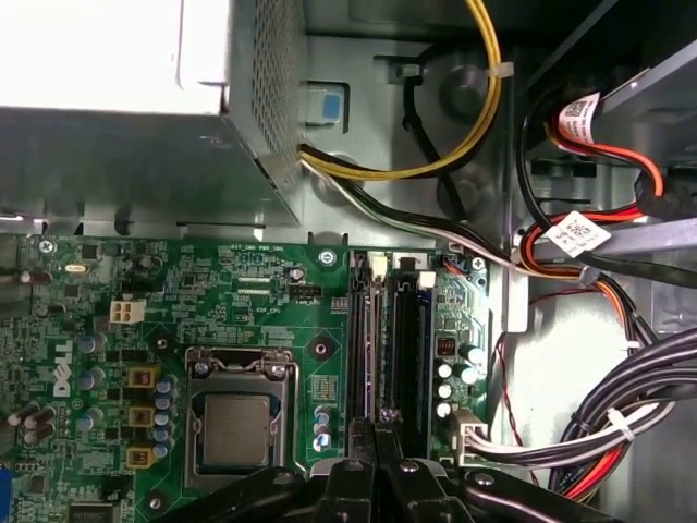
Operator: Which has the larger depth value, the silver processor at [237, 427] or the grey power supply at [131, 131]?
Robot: The silver processor
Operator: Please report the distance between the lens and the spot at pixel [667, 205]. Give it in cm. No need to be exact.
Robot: 13 centimeters
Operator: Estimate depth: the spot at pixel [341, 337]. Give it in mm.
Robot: 207 millimeters
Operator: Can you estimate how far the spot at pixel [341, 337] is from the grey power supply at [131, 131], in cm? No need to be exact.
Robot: 15 centimeters
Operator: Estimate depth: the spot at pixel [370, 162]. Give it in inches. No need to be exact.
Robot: 9 inches
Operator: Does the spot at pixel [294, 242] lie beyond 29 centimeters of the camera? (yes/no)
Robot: No
